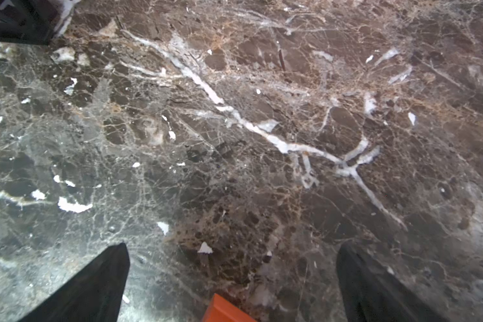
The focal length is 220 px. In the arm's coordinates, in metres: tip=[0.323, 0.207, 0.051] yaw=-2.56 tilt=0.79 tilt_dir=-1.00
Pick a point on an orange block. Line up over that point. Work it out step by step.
Orange block: pixel (224, 310)
Spot straight below the gripper: (230, 243)
Gap right in the image ≈ -0.002 m
Gap up in the image ≈ -0.029 m
Image right, in the arm's axes = (cos(yaw), sin(yaw)) = (cos(-2.56), sin(-2.56)) = (-0.836, -0.549)
Image up, in the arm's axes = (-sin(yaw), cos(yaw)) = (0.549, -0.836)
Move = gap right × image right + gap up × image up = -0.002 × (-0.836, -0.549) + (-0.029) × (0.549, -0.836) = (-0.014, 0.025) m
New position = tip + move = (0.323, 0.207) + (-0.014, 0.025) = (0.309, 0.232) m
Length of the move = √((-0.014)² + 0.025²) = 0.029 m
Lined up to begin with (within 0.02 m)? 0.029 ≥ 0.02, so no
